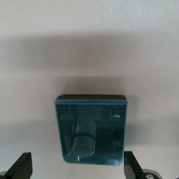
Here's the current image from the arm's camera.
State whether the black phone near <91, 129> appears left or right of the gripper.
Going by the photo, right.

